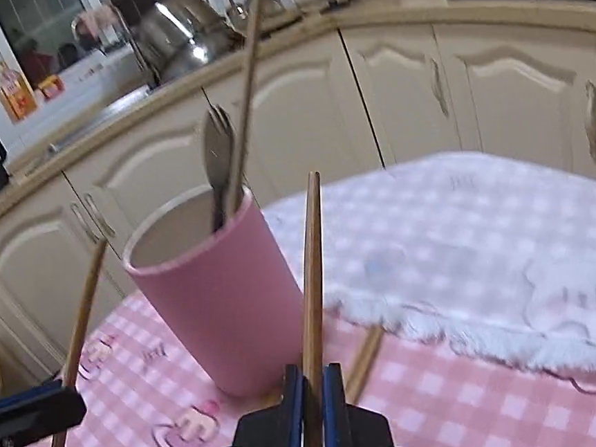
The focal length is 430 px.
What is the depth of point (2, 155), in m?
1.046
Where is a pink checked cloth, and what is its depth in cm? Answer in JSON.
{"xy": [583, 435], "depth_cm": 16.2}
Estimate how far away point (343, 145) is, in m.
1.290
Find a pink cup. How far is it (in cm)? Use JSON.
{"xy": [226, 291], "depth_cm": 21.0}
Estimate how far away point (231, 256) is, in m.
0.205
